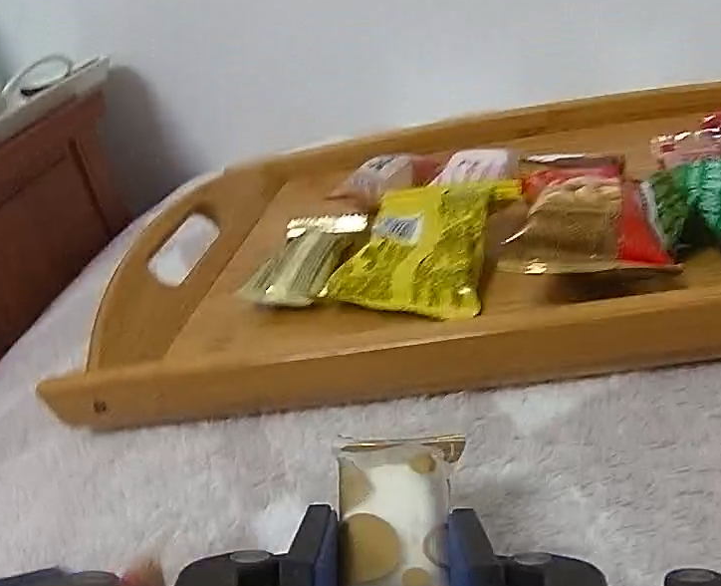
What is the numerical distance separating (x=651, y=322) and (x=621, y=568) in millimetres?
84

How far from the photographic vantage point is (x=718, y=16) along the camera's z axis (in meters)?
0.534

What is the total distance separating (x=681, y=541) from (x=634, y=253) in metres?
0.107

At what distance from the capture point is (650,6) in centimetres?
54.8

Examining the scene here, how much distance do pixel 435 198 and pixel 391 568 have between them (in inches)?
9.02

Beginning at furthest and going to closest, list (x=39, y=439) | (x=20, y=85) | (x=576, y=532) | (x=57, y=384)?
(x=20, y=85), (x=39, y=439), (x=57, y=384), (x=576, y=532)

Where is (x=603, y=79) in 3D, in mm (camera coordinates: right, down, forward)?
(204, -184, 591)

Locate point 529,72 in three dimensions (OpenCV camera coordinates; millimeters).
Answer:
(142, -190, 606)

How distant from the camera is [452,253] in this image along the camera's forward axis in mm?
302

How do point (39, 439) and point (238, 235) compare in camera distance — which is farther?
point (238, 235)

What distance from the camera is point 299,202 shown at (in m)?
0.458

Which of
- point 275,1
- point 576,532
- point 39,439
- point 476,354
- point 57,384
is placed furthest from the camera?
point 275,1

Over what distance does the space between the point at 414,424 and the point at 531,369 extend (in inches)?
1.75

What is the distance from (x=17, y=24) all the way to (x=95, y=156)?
0.217 m

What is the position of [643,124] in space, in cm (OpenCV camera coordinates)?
(17.2, -10.6, 42.5)

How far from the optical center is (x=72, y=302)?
49.1 cm

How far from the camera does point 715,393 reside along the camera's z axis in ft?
0.733

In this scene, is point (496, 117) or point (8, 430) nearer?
point (8, 430)

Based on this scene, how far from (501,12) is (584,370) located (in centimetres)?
43.1

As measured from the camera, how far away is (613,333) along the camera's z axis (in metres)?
0.233

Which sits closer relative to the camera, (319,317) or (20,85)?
(319,317)

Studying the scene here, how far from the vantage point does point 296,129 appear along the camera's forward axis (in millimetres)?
689

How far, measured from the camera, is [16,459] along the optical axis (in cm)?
32.5
